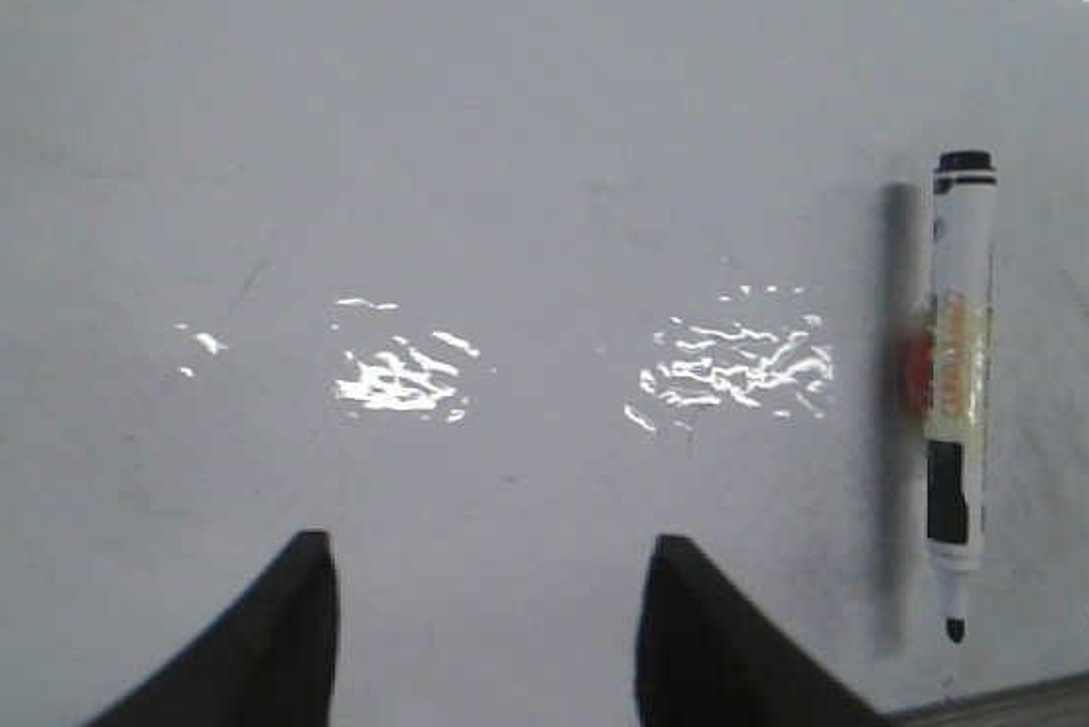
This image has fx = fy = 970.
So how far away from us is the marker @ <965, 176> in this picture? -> ~26.9 cm
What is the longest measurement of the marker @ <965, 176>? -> ~13.9 cm
